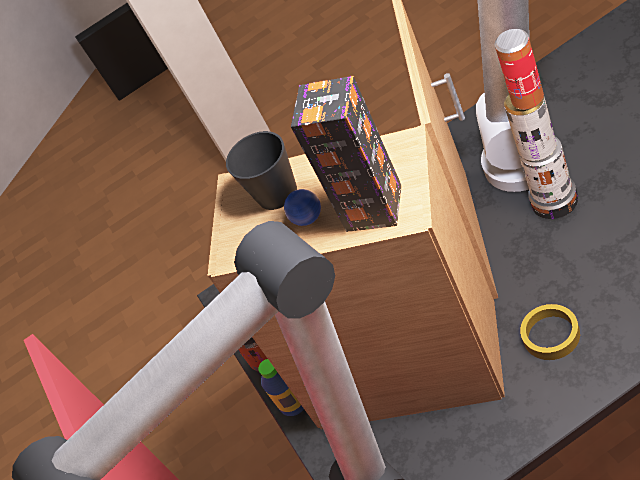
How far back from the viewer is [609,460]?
2.45 m

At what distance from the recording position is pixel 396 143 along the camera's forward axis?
1484 mm

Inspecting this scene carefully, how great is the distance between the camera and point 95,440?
1251mm

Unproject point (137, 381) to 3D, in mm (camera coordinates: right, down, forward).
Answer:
(-219, 169, 1248)

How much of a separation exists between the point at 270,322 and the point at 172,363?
31.9 cm

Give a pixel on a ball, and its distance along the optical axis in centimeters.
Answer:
(302, 207), 140.9 centimeters

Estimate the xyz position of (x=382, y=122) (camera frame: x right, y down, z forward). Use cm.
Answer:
(20.6, -38.7, 342.8)

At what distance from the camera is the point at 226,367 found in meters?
3.02

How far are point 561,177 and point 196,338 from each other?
2.775ft

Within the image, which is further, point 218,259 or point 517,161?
point 517,161

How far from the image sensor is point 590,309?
173.5 cm

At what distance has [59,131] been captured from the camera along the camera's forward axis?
4027mm

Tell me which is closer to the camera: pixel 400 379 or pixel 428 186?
pixel 428 186

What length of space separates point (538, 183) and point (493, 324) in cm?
26.7

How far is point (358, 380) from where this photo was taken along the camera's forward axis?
1652 millimetres

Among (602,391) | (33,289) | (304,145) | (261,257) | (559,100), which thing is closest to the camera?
(261,257)

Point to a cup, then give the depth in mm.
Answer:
(256, 161), 1498 mm

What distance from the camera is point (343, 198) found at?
135.6cm

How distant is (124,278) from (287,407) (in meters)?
1.72
